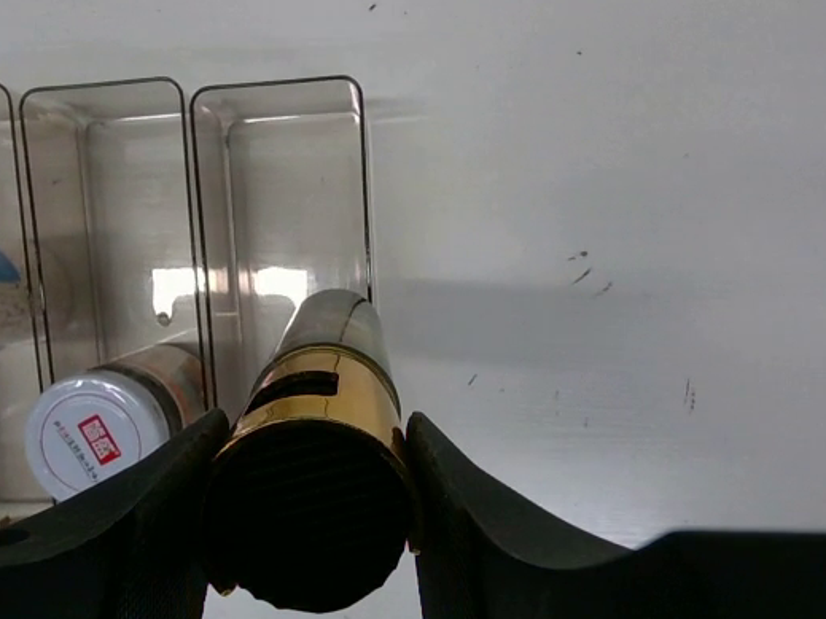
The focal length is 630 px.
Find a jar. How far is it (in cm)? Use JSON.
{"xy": [97, 419], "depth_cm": 25.8}
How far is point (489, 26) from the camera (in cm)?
31.9
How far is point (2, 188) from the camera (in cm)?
34.9
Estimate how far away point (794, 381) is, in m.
0.330
